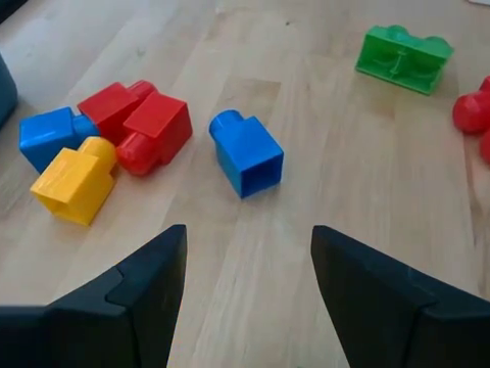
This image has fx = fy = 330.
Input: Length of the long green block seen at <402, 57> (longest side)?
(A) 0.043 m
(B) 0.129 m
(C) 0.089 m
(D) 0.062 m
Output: (D) 0.062 m
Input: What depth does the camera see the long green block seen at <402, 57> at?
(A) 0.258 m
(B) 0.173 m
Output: (A) 0.258 m
